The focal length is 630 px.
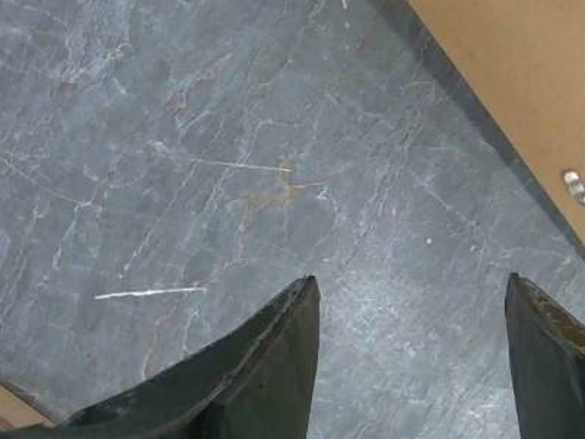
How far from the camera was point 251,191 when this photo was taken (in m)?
0.390

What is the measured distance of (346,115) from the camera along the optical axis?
14.66 inches

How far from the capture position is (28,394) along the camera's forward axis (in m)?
0.436

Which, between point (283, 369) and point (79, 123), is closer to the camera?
point (283, 369)

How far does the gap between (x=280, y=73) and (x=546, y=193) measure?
171 mm

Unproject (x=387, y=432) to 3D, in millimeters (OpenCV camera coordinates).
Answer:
(59, 132, 387)

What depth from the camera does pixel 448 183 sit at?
1.191ft

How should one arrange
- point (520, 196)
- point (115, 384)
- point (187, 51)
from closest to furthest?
point (520, 196) → point (187, 51) → point (115, 384)

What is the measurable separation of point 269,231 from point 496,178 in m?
0.139

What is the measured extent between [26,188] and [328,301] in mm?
195

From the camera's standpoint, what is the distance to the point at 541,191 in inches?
13.84

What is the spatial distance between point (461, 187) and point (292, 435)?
270 mm

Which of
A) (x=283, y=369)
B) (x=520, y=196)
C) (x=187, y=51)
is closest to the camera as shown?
(x=283, y=369)

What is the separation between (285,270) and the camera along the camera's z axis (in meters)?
0.390

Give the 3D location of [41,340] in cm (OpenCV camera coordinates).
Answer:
(-15.1, 7.5, 43.0)

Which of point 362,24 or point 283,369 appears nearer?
point 283,369

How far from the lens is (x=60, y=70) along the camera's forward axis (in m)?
0.408

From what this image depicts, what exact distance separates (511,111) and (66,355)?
308 millimetres

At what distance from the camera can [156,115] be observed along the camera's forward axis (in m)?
0.398

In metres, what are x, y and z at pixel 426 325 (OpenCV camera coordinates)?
(0.081, 0.064, 0.374)

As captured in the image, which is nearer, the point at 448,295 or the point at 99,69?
the point at 448,295

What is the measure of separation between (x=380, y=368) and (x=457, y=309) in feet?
0.195

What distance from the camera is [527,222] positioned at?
355 millimetres
